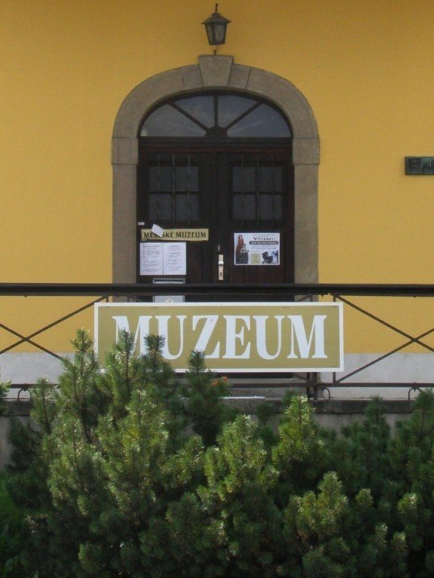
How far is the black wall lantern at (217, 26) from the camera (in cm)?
1125.0
